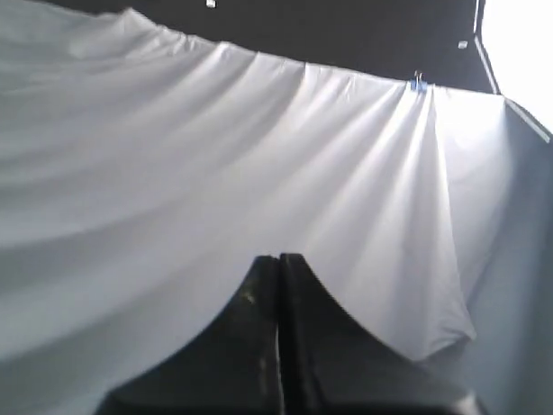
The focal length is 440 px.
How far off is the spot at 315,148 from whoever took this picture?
1.21 m
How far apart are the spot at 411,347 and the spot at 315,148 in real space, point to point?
0.63 m
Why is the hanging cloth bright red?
It isn't red; it's whitish grey.
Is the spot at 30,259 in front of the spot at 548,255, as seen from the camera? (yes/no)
Yes
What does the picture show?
A large pale cloth hangs in loose folds against a dark background, with a dark, pointed gripper in front of it.
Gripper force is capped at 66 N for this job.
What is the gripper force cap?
The gripper force is capped at 66 N.
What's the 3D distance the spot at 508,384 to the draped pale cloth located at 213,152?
1.10 m
